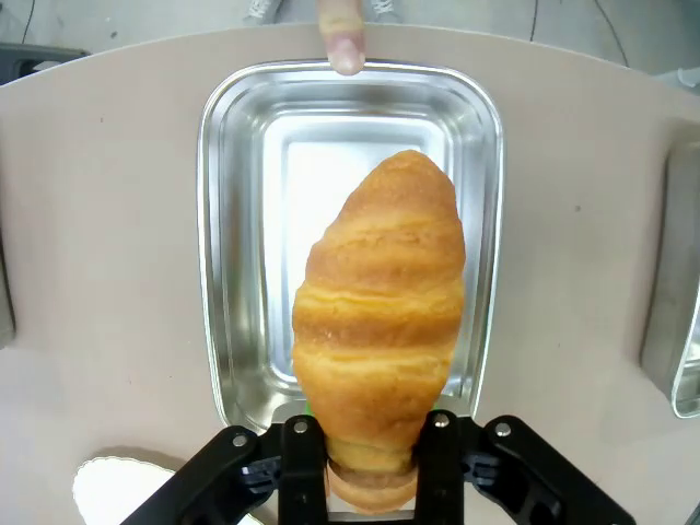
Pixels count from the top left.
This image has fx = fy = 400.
Query: I'm wondering whether the bread at x=380, y=317 is less wide than 3.8 centimeters.
Result: No.
Query: Depth of the pan at x=220, y=252 from the viewer? In cm, please.
Result: 17.2 centimeters.
